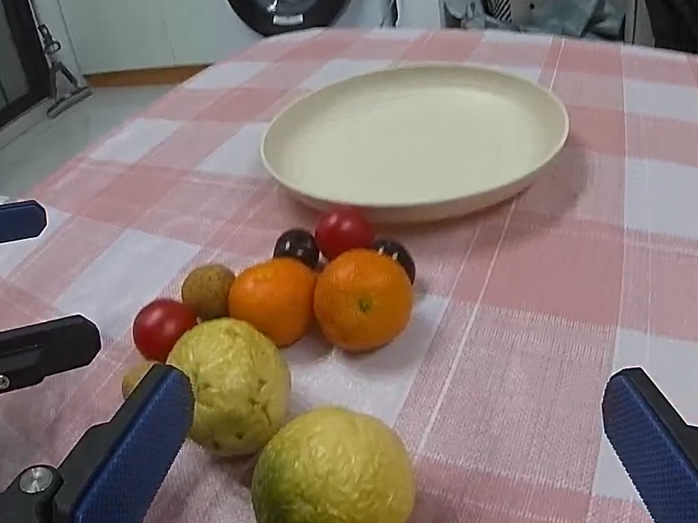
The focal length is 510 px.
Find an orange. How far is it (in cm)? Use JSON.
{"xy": [362, 298], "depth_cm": 19.6}
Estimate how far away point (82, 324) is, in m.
0.14
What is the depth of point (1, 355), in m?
0.12
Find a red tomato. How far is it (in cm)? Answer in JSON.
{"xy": [160, 324], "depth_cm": 19.3}
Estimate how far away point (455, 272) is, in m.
0.25
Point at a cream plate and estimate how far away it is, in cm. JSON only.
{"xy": [403, 142], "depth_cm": 35.9}
